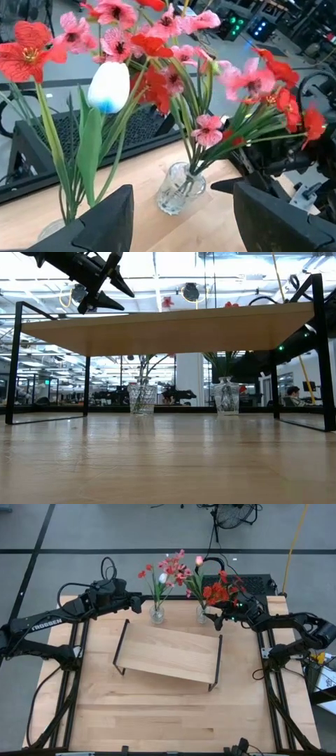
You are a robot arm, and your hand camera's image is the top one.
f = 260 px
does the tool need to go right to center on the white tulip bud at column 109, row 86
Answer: No
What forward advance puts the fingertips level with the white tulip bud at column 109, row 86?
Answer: 5.1 in
